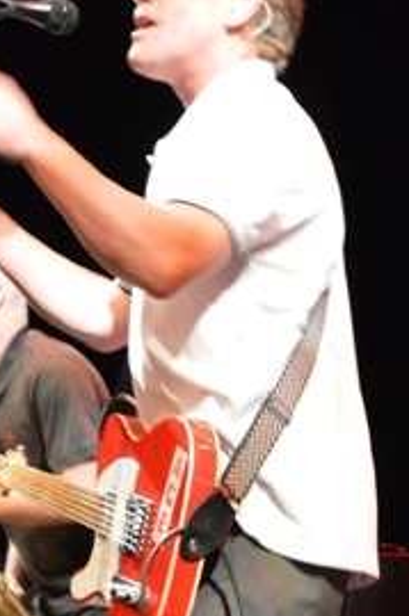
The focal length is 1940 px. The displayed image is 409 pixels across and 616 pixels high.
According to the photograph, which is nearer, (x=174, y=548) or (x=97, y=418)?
(x=174, y=548)

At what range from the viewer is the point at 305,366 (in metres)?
2.75

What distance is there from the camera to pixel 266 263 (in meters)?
2.79

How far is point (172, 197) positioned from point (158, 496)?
1.39 feet

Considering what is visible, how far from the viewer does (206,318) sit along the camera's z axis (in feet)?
9.00

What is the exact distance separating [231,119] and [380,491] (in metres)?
5.83

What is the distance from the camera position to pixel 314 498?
8.89ft

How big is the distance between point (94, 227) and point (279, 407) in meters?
0.37

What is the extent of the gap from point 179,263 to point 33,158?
0.80 feet

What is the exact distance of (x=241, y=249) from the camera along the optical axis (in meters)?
2.74

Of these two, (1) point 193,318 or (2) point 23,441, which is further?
(2) point 23,441

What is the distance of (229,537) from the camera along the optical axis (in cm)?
267

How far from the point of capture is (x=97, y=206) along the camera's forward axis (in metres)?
2.59

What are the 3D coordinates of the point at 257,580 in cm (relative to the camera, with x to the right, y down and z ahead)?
(7, 38, 265)

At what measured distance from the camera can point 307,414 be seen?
8.99 feet

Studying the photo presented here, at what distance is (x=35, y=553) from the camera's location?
16.3ft

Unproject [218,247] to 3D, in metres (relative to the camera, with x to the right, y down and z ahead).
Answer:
(0.02, -0.08, 2.68)

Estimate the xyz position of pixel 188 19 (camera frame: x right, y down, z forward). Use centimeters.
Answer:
(-2, -44, 299)

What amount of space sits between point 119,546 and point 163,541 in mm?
189

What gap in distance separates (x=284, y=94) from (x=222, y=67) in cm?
13

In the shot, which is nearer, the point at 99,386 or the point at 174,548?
the point at 174,548
